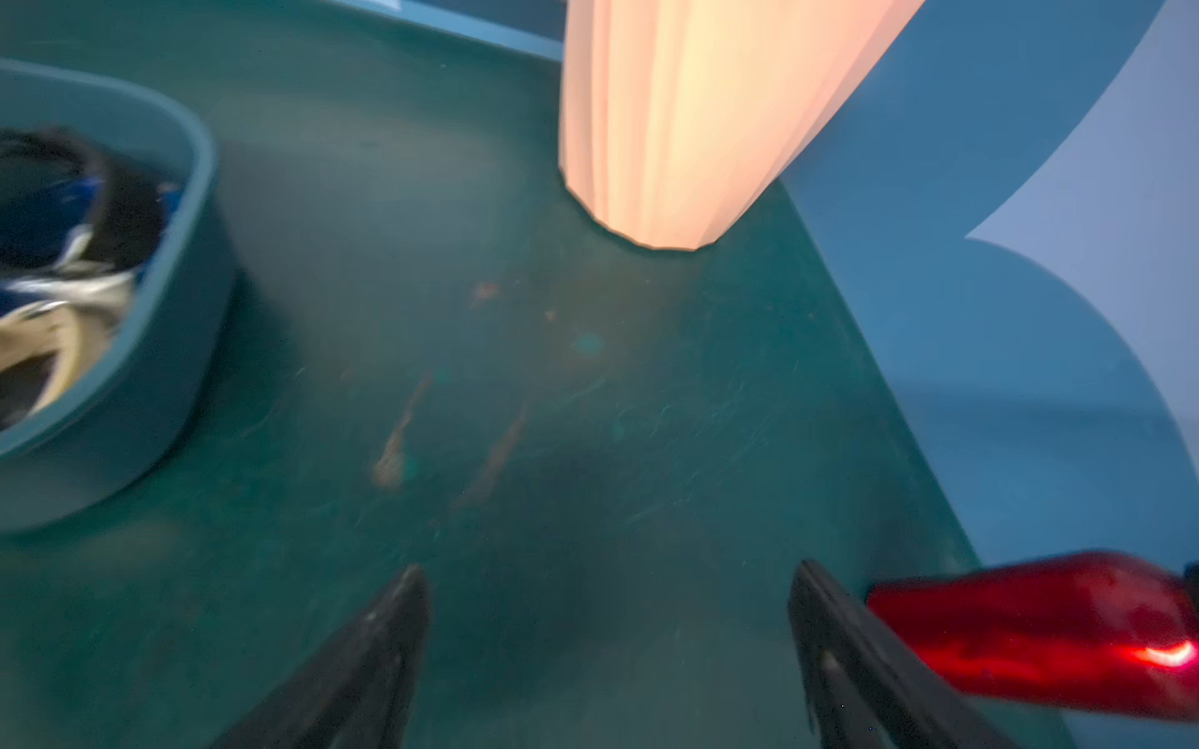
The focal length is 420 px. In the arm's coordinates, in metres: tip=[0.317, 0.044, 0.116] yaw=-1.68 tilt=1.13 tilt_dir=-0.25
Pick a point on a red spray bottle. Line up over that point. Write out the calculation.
Red spray bottle: at (1038, 635)
Going straight down, the gripper lands at: (528, 646)
Error right in the picture: about 0.185 m
Error up in the picture: about 0.002 m
Picture right, in the arm's axes = (cos(yaw), sin(yaw)) = (cos(-1.68), sin(-1.68)) = (-0.109, -0.994)
Picture up, in the arm's axes = (-sin(yaw), cos(yaw)) = (0.994, -0.109)
Move = error right * picture right + error up * picture up = 0.185 * (-0.109, -0.994) + 0.002 * (0.994, -0.109) = (-0.018, -0.184) m
New position = tip + move = (0.317, 0.044) + (-0.018, -0.184) = (0.299, -0.140) m
Length of the move = sqrt((-0.018)^2 + (-0.184)^2) = 0.185 m
Already lined up (within 0.02 m)? 0.185 >= 0.02, so no
